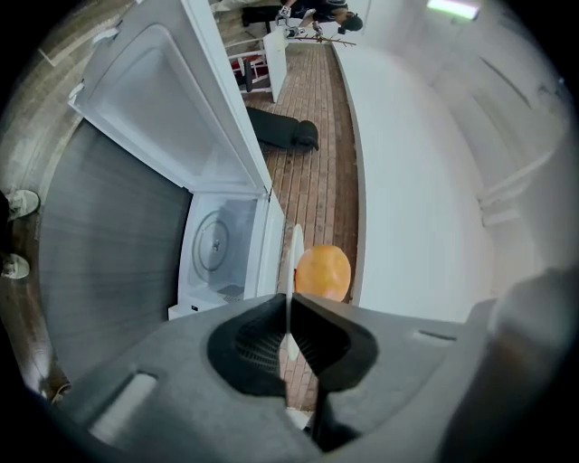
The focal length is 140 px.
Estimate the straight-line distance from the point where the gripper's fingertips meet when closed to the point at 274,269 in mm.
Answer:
412

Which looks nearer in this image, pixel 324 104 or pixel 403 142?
pixel 403 142

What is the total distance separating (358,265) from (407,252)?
298 millimetres

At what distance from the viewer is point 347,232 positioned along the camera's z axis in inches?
31.28

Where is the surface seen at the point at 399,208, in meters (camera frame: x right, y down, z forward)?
(0.638, -0.121, 0.663)

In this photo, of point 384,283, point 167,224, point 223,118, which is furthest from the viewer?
point 384,283

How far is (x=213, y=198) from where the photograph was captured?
0.362m

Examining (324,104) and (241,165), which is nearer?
(241,165)

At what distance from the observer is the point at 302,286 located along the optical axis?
12.9cm

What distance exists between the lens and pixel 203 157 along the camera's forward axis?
0.651ft

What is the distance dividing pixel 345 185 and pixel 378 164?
0.257m

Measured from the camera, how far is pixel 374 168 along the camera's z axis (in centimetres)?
71.2

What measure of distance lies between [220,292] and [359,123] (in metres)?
1.260

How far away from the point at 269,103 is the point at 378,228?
1420 millimetres

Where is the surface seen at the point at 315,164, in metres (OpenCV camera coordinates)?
(0.180, -0.454, 0.887)

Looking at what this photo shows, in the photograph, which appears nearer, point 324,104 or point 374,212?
point 374,212

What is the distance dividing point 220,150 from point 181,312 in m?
0.399

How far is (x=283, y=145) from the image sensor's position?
2.267ft

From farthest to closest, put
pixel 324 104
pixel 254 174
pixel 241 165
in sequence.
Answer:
pixel 324 104, pixel 254 174, pixel 241 165

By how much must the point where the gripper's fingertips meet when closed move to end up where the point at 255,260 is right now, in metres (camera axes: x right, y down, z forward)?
(-0.086, 0.019, 0.194)

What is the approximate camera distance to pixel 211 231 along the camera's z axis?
0.411 metres

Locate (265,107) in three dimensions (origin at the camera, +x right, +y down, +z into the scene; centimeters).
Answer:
(-22.3, -114.3, 101.3)

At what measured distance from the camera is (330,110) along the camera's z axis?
3.216 feet

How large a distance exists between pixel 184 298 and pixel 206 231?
212 mm

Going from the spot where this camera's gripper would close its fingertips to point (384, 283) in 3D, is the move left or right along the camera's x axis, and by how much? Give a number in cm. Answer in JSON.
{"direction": "right", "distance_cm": 48.7}

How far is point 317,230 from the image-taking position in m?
0.809

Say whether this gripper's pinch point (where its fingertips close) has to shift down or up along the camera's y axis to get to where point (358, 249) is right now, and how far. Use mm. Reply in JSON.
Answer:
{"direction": "down", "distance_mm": 59}
